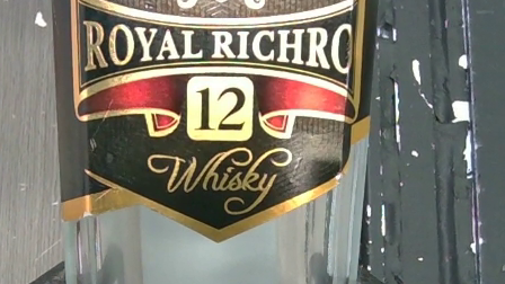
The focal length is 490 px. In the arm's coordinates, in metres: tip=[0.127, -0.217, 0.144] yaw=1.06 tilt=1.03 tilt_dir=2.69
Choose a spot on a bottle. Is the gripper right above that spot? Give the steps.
Bottle: at (213, 43)
Spot straight below the gripper: (210, 259)
Gap right in the picture ≈ 0.008 m
Gap up in the picture ≈ 0.040 m
Picture right, in the arm's axes = (cos(yaw), sin(yaw)) = (cos(1.06), sin(1.06)) = (0.489, 0.872)
Picture up, in the arm's axes = (-sin(yaw), cos(yaw)) = (-0.872, 0.489)
Move = gap right · picture right + gap up · picture up = 0.008 · (0.489, 0.872) + 0.040 · (-0.872, 0.489) = (-0.031, 0.027) m
New position = tip + move = (0.127, -0.217) + (-0.031, 0.027) = (0.096, -0.190) m
Length of the move = √((-0.031)² + 0.027²) = 0.041 m
Lined up (within 0.02 m)? 0.041 ≥ 0.02, so no
